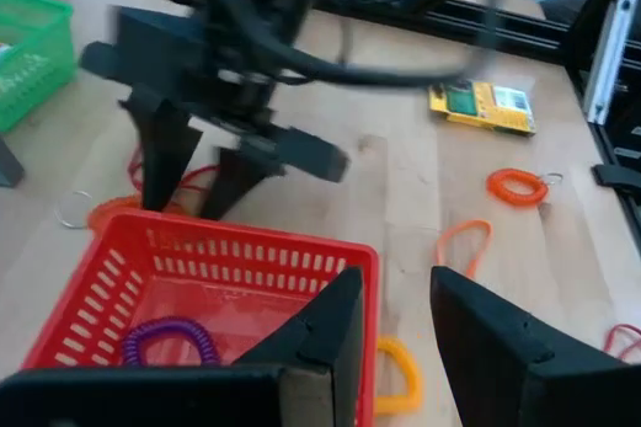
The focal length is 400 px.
Question: Report the purple coil at pixel (165, 326)'s offset above or below the gripper's aim line in the gripper's frame. Measure in centimeters.
Answer: down by 8.7

Question: Estimate the distance between the fingertips and the red basket at pixel (228, 275). Measure in centimeters. Digits only.
Answer: 17.0

Question: What's the forward offset of the purple coil at pixel (165, 326) from the fingertips along the tool axis? Measure in centimeters. Digits only.
Answer: 9.6

Question: How far ahead, along the approach direction, is the orange coil at pixel (523, 199) from the gripper fingers? Measure in centimeters. Digits only.
Answer: 23.7

